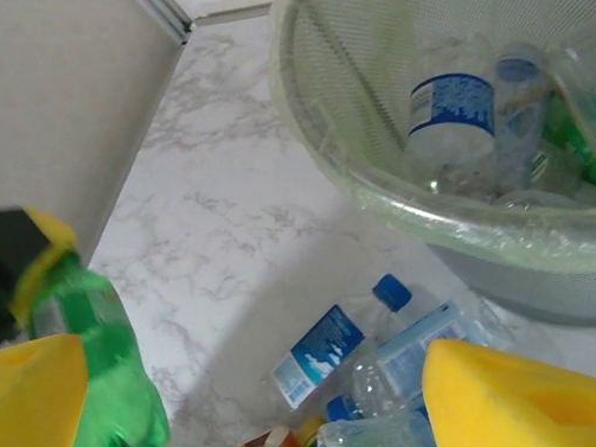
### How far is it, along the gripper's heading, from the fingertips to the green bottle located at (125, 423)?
10 centimeters.

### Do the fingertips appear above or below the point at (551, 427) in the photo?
Above.

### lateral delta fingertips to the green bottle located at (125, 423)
7 centimeters left.

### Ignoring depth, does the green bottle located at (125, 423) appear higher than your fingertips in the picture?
No.

